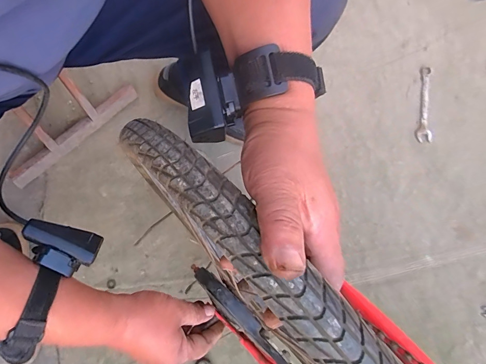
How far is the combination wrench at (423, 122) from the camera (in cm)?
80.4
